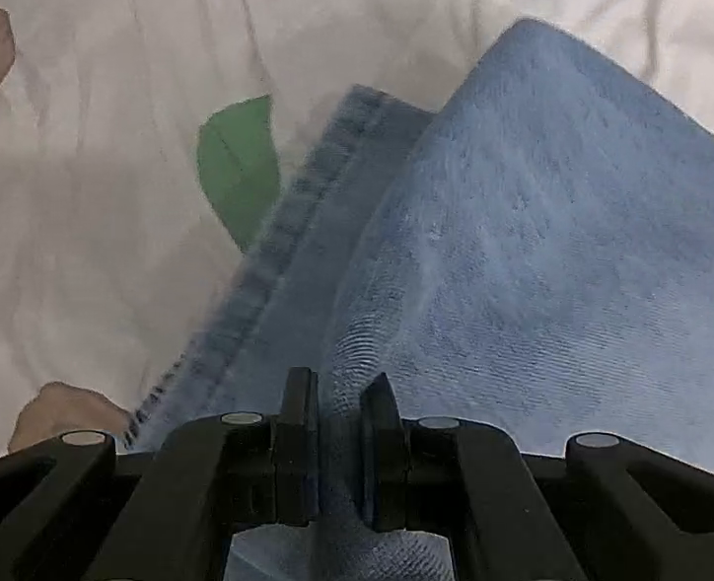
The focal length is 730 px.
<question>Along the viewing direction, how far away is the spot at (638, 6) in millimeters?</question>
<answer>roughly 370 millimetres</answer>
<question>how far away is the spot at (132, 339) from the camera in this shot
Use millimeters.</question>
<answer>roughly 374 millimetres</answer>
<question>I'm trying to tell which is farther from the camera, the spot at (123, 251) or the spot at (216, 392).</question>
<answer>the spot at (123, 251)</answer>
